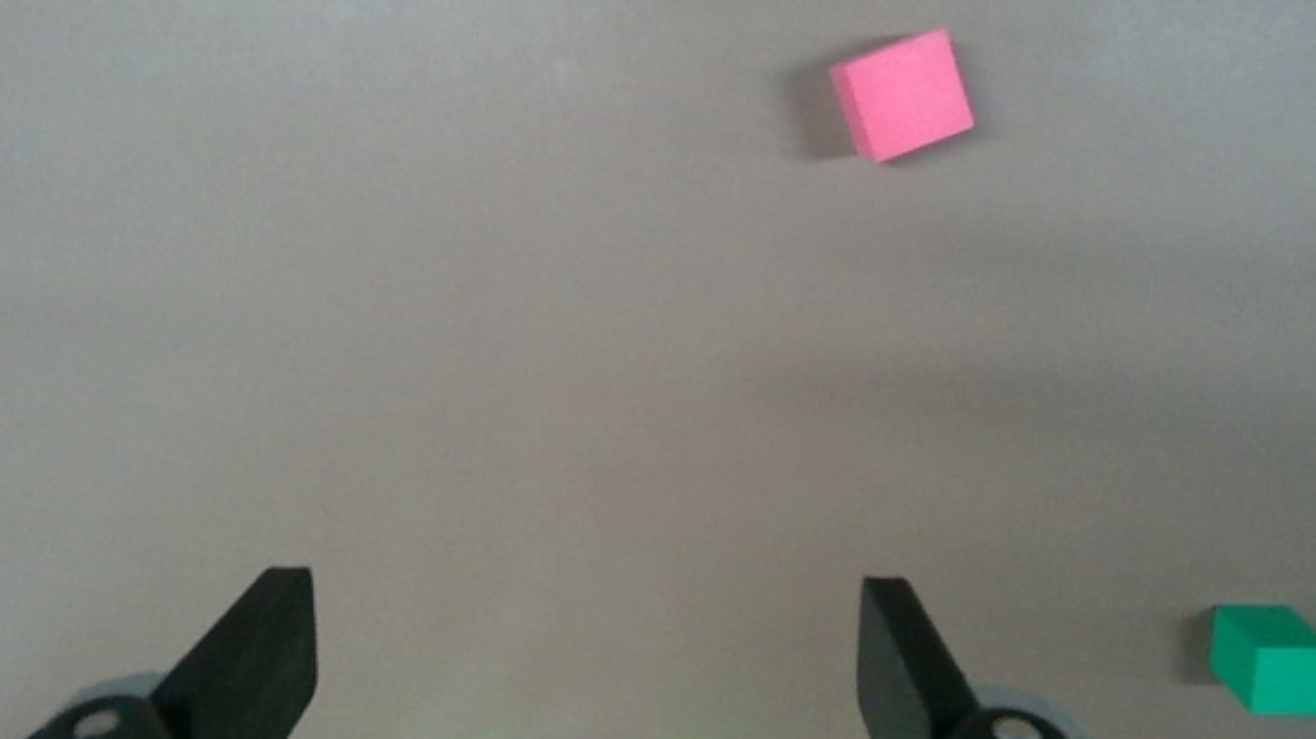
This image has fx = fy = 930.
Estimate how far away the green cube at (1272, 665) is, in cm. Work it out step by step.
True size ≈ 7.1 cm
Edge pixels: (1272, 606), (1272, 716)
Size in pixels = 716 − 606 = 110 px
Distance from the camera = focal length × true size / size in pixels = 930 × 7.1 / 110 = 60.0 cm
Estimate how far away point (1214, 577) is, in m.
0.638
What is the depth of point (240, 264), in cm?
63.0
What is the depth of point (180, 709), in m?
0.115
